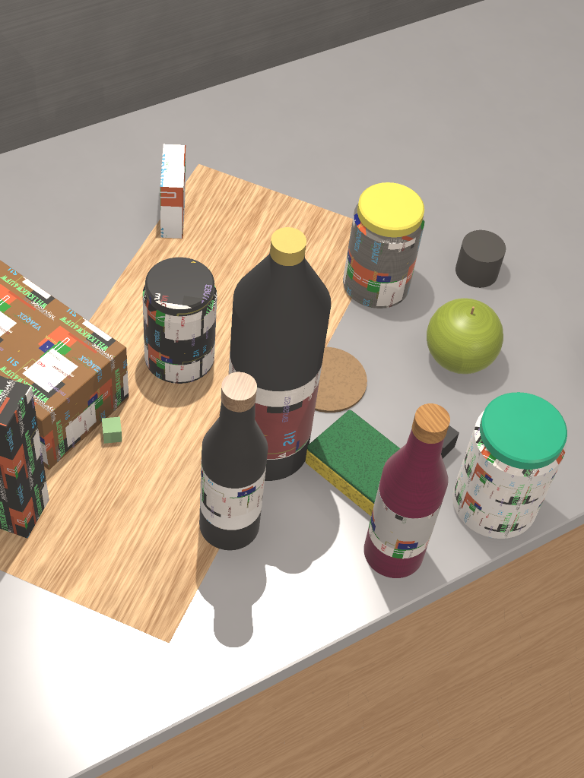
<question>For the log: distance between the jar at column 509, row 465 and point column 391, row 656? A rough figure will do.</question>
<answer>1.0 m</answer>
<question>How far away does the jar at column 509, row 465 sit from the point where this was shot? A rough figure will do.</question>
<answer>1.1 m</answer>
<question>Which one is closer up, the bottle at column 281, row 346 or point column 391, row 656?</question>
<answer>the bottle at column 281, row 346</answer>
<question>Estimate depth: point column 186, row 93. A rough figure will do.</question>
<answer>1.7 m</answer>
